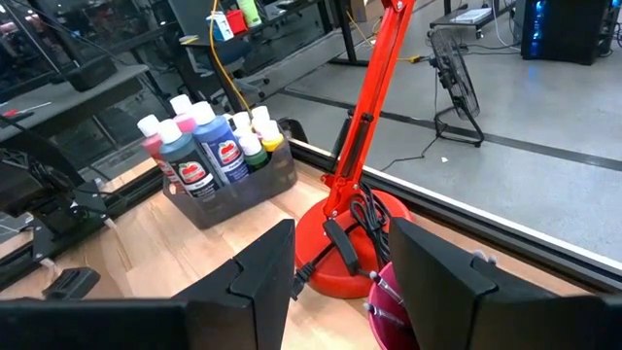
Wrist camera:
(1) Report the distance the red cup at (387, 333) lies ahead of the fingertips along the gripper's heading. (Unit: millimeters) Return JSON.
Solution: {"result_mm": 39}
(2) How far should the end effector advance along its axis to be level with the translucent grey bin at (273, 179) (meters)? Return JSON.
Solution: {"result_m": 0.356}
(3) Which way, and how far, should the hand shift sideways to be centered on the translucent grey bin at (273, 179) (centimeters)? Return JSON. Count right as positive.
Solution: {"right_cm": -7.8}
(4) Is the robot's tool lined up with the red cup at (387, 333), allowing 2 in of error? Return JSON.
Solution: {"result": false}
